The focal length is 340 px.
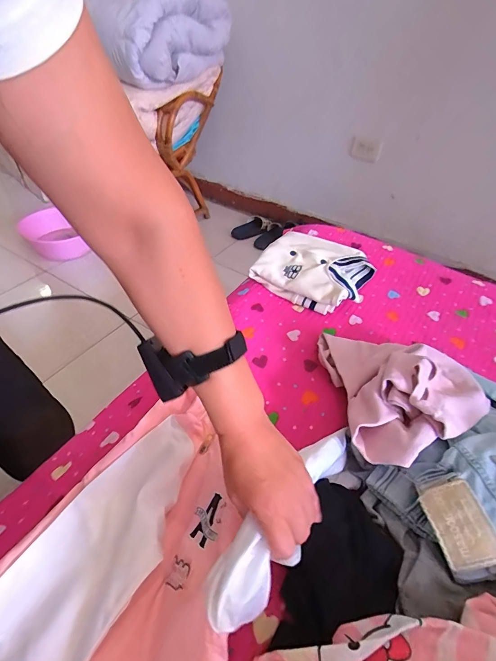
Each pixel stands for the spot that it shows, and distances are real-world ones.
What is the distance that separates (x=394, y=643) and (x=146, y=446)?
369mm

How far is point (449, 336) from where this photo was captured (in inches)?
31.77

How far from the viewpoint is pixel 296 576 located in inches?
16.63

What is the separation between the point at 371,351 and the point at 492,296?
42.9 centimetres

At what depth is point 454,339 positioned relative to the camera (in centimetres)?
79.5

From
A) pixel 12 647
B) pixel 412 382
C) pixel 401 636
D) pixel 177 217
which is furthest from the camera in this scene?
pixel 412 382

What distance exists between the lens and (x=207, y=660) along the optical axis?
0.928 feet

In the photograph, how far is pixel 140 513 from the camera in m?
0.445

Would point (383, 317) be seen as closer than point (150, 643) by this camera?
No

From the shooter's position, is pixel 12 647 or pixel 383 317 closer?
pixel 12 647

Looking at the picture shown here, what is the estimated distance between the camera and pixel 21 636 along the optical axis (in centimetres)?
37.3

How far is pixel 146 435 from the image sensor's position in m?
0.523

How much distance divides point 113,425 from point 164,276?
1.425 ft

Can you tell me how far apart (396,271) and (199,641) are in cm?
89.8

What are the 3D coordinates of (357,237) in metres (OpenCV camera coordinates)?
(0.336, -0.288, 1.052)

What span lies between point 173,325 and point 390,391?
364 millimetres

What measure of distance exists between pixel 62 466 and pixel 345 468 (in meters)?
0.451

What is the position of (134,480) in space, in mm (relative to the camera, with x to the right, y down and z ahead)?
(-162, 213, 486)

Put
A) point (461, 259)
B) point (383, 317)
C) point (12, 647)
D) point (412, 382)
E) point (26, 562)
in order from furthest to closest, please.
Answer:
point (461, 259) > point (383, 317) > point (412, 382) > point (26, 562) > point (12, 647)

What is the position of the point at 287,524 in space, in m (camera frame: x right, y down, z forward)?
(0.037, 0.180, 0.317)

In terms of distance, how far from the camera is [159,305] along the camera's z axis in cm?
29.2

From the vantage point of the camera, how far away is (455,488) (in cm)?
41.7
